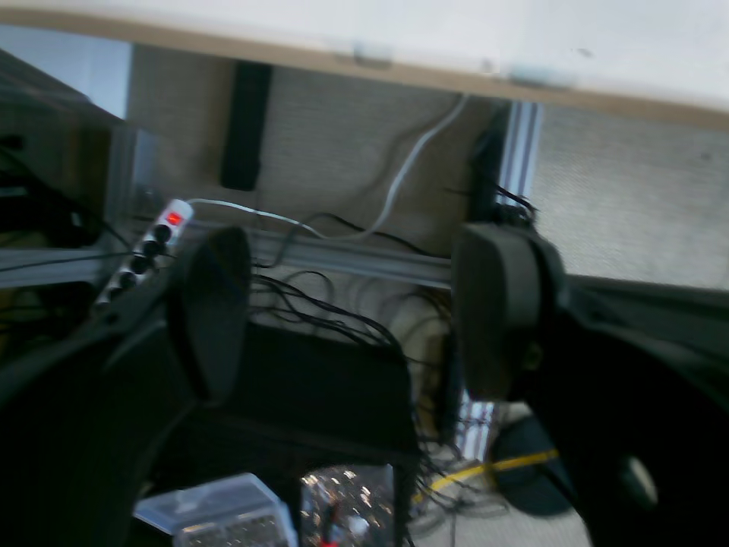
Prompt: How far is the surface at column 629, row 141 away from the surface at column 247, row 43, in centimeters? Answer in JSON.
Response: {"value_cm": 95.1}

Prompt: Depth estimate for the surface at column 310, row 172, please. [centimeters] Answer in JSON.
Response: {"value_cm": 90.8}

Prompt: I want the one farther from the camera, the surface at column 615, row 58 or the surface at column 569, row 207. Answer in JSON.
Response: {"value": "surface at column 569, row 207"}

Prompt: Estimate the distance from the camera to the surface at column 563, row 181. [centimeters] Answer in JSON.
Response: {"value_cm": 89.1}

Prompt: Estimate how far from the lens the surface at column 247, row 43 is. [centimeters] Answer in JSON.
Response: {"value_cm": 16.3}

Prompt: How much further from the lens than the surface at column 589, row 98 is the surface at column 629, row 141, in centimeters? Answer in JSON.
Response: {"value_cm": 71.4}

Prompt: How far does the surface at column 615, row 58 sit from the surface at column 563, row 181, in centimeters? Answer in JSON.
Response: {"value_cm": 82.0}

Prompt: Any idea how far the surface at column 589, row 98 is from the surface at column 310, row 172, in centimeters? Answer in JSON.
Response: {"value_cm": 79.3}

